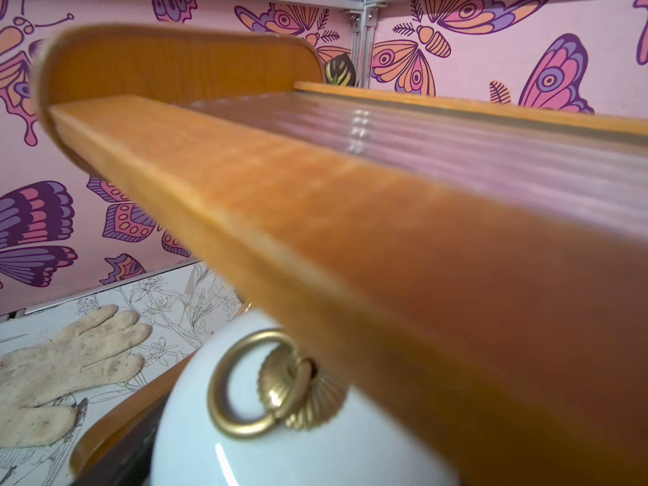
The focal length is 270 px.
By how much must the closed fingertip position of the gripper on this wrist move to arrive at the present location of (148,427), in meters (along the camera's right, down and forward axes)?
(-0.039, -0.007, -0.031)

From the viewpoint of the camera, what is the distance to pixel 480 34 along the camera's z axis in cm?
38.9

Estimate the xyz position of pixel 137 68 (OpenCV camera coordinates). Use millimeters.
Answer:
(-55, -48, 77)

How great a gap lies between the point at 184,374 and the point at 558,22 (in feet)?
1.57

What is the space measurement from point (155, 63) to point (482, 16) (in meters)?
0.47

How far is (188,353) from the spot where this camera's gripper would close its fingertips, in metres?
0.31

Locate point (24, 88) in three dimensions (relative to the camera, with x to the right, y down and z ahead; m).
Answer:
(-0.385, -0.185, 0.328)

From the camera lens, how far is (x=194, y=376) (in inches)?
2.74

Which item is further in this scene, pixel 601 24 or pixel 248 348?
pixel 601 24

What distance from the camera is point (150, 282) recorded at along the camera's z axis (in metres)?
0.43

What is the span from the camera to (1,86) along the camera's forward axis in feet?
1.04

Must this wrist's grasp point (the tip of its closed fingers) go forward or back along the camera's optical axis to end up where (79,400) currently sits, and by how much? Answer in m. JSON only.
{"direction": "forward", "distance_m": 0.191}

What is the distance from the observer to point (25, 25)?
308 mm

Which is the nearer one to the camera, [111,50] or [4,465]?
[111,50]

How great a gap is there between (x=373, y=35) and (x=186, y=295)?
557mm

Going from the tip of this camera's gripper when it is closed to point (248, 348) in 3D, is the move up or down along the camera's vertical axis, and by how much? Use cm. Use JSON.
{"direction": "up", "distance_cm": 2.4}

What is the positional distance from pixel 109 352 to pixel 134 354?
33mm

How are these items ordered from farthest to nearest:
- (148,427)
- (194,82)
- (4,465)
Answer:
(4,465) → (194,82) → (148,427)

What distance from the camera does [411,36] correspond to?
0.47m

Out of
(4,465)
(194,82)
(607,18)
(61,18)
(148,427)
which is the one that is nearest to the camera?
(148,427)

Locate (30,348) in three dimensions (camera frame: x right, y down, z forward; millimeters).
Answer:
(-362, 121, 320)

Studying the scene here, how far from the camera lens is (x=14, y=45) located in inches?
12.19

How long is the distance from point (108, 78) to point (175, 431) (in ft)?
0.29

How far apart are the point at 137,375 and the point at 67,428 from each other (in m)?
0.07

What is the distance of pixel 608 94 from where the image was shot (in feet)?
1.00

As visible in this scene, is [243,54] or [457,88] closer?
[243,54]

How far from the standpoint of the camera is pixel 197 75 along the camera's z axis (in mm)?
91
